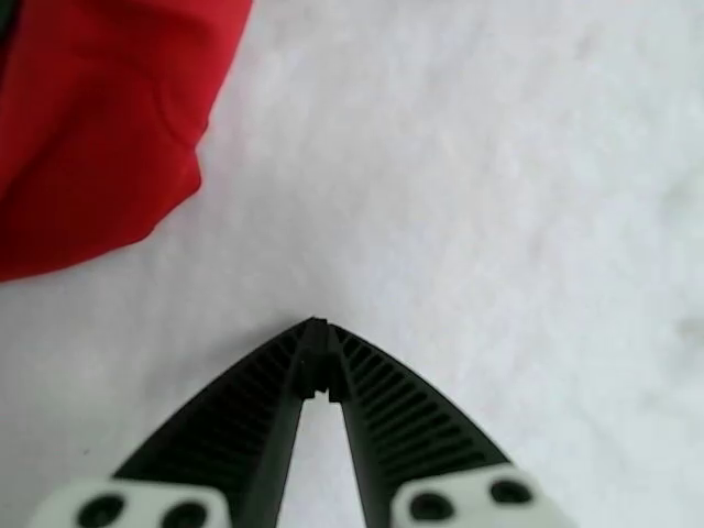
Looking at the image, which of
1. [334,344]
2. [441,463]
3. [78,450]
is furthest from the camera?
[78,450]

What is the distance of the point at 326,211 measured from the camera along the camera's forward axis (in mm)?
123

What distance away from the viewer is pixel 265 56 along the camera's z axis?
0.379 feet

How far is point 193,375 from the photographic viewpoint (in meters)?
0.131

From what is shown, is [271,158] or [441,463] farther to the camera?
[271,158]

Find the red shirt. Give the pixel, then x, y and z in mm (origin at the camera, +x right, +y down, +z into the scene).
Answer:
(98, 133), at (-47, -24, 91)

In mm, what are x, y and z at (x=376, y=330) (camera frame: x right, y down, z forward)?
(6, 17, 128)

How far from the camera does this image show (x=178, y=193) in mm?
111

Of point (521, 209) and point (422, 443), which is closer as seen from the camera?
point (422, 443)

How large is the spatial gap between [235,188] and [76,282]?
0.048 m

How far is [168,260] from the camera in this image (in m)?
0.125

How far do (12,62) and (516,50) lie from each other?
0.329 feet

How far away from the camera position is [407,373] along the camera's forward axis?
10.4 centimetres

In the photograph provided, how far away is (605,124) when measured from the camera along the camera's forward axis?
0.118 m

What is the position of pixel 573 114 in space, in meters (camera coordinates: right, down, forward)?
(0.052, -0.035, 0.117)

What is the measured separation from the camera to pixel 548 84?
4.57 inches

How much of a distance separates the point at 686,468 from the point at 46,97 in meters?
0.170

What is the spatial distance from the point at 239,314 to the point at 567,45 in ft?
0.332
